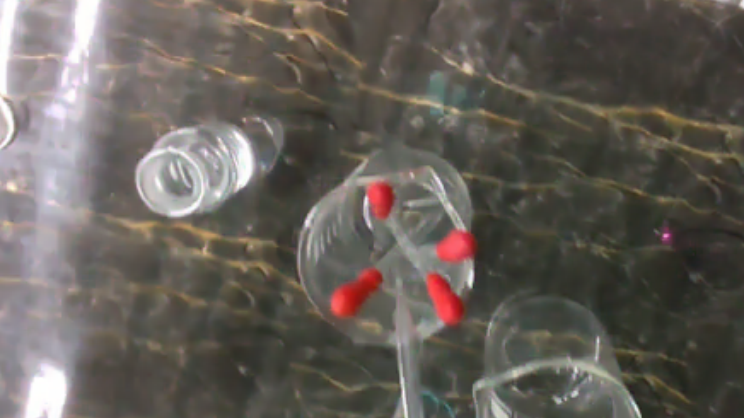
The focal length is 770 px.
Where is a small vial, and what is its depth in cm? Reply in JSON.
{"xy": [209, 157], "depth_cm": 41.9}
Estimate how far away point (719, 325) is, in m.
0.440
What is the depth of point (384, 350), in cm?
45.7
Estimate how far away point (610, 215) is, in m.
0.425
